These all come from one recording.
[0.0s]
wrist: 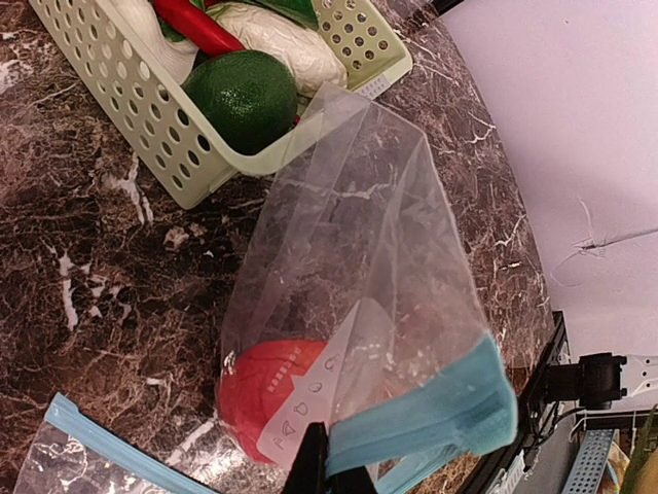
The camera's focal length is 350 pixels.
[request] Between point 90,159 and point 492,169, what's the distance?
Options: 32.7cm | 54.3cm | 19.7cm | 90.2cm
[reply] 54.3cm
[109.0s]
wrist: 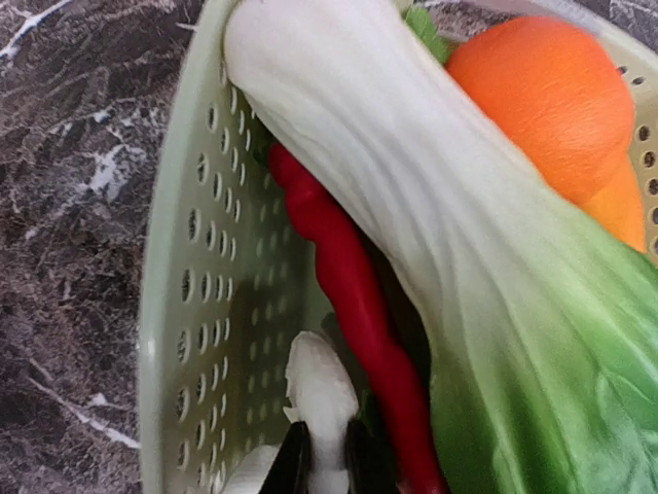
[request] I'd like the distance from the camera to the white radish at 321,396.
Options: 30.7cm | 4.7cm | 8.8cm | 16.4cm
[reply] 8.8cm
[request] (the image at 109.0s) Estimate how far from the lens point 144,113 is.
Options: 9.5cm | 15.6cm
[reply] 15.6cm
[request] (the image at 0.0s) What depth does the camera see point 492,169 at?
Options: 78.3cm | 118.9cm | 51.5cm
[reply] 51.5cm
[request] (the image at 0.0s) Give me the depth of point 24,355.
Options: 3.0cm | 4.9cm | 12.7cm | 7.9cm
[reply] 12.7cm
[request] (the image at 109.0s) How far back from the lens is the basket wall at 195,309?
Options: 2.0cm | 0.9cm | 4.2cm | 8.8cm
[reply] 8.8cm
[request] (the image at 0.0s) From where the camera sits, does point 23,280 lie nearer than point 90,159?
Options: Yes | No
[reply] Yes
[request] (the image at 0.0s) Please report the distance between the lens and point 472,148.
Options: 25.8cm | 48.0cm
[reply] 48.0cm
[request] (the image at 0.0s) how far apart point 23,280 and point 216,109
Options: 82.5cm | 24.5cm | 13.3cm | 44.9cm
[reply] 13.3cm
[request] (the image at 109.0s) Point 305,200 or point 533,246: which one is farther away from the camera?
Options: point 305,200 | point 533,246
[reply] point 305,200
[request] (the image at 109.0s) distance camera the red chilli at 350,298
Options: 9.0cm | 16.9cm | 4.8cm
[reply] 9.0cm
